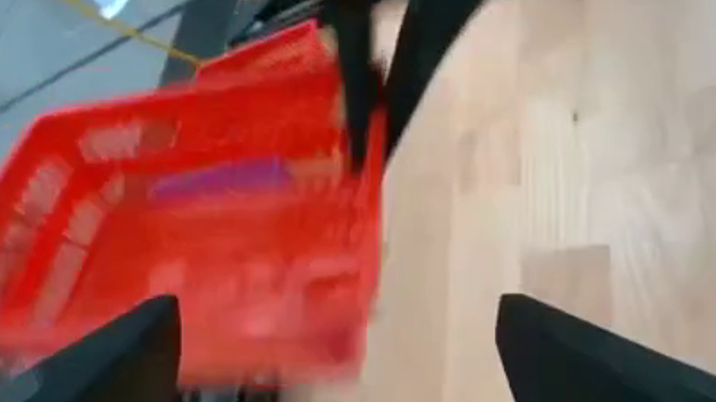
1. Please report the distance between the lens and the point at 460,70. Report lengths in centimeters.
46.5 cm.
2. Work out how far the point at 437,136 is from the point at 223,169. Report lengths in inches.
I'd say 8.5 in.
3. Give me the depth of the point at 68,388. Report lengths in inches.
Around 2.5 in.
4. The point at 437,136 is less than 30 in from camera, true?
Yes.
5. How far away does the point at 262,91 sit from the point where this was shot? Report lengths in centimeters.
That's 24.7 cm.
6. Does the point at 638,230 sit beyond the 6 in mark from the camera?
Yes.
